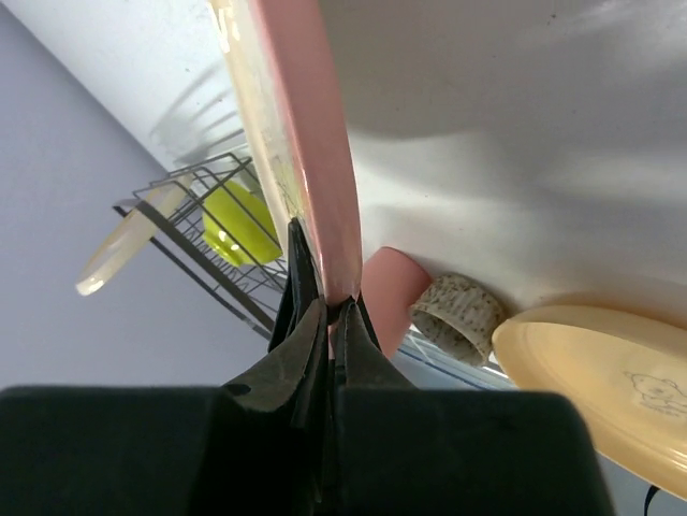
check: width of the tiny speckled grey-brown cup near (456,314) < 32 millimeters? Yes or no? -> No.
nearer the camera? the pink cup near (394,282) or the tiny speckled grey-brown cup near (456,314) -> The tiny speckled grey-brown cup.
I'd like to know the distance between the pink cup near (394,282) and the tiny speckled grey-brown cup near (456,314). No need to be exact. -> 7 centimeters.
